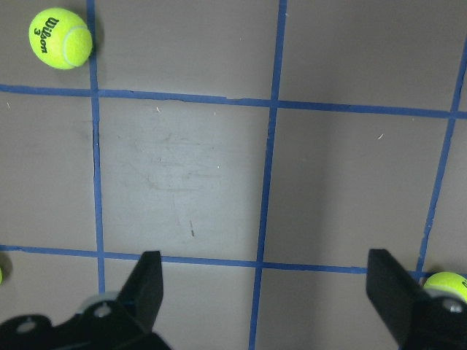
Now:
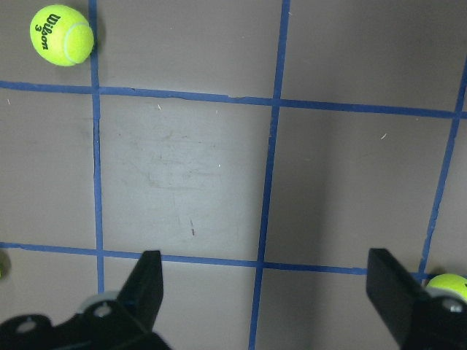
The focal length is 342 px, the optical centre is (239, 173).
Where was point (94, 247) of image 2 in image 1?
[94, 249]
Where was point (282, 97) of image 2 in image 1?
[279, 98]
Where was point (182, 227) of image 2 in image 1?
[182, 228]
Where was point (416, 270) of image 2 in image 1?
[414, 269]
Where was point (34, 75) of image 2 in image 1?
[33, 78]
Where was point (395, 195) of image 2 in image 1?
[393, 195]
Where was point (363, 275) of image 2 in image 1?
[362, 275]
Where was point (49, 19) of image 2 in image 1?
[47, 22]
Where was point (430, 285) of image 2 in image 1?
[428, 283]
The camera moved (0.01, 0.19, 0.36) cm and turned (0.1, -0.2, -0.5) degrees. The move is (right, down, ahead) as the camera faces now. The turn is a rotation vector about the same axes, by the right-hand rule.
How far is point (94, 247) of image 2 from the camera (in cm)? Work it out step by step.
Match in image 1: (94, 249)
Lens distortion: small
Without the rotation = (94, 249) rotated by (-0.1, 0.2, 0.5) degrees = (95, 248)
Shift in x = 95 - 94 = 1 px, too small to triangulate
Depth ~ 50.3 cm
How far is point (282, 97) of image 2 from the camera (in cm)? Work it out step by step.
Match in image 1: (279, 98)
Lens distortion: small
Without the rotation = (279, 98) rotated by (-0.1, 0.2, 0.5) degrees = (281, 99)
Shift in y = 99 - 97 = 2 px, too small to triangulate
Depth ~ 44.5 cm
